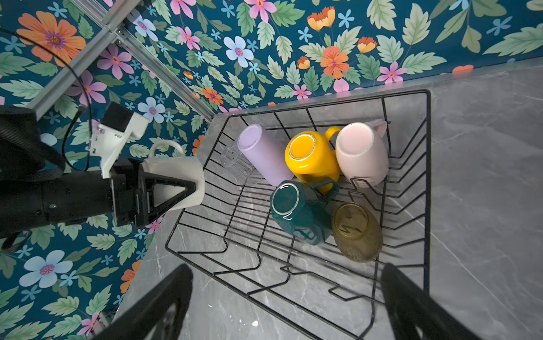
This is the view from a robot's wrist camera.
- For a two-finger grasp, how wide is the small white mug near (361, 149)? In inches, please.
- It measures about 3.2 in.
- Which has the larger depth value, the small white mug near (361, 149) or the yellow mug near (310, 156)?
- The more distant is the yellow mug.
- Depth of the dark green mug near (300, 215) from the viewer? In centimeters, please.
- Roughly 26.9 cm from the viewpoint.
